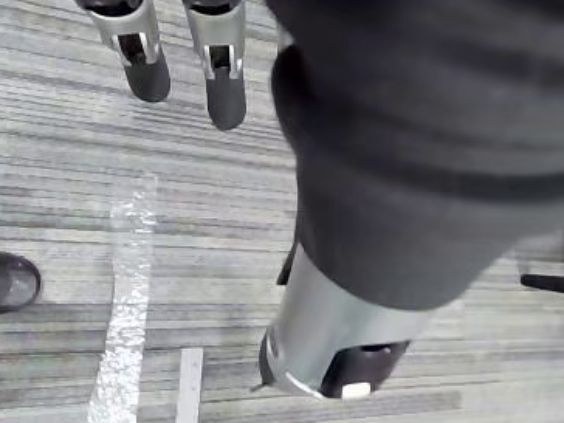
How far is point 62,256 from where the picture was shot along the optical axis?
1.825 feet

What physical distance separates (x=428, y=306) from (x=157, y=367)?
0.585m

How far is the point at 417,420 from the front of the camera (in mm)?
772

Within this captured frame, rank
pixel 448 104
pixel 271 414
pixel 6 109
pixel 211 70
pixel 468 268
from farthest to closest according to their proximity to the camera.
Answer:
1. pixel 271 414
2. pixel 6 109
3. pixel 211 70
4. pixel 468 268
5. pixel 448 104

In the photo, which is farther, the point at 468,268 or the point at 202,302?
the point at 202,302

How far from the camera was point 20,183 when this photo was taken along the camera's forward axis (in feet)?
1.756

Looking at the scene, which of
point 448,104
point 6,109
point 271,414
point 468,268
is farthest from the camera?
point 271,414

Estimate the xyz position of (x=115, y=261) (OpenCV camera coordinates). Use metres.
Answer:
(-0.205, 0.061, 0.579)

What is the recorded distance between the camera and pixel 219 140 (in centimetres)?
62.1

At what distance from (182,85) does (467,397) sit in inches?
27.06

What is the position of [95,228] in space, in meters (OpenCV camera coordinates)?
(-0.227, 0.020, 0.568)

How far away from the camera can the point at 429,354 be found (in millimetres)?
778

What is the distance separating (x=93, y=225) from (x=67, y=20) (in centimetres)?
24.6

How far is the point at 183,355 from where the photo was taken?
61.9cm

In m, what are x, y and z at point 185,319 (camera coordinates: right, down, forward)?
(-0.126, 0.140, 0.615)

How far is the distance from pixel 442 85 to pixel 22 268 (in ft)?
1.940

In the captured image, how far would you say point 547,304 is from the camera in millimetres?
919

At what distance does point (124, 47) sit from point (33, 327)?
51.2 centimetres

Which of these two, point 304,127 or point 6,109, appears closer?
point 304,127

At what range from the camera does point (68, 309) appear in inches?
22.11

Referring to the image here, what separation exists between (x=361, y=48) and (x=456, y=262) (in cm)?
3.6

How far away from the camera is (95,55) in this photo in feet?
1.833

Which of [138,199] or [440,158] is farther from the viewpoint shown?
[138,199]
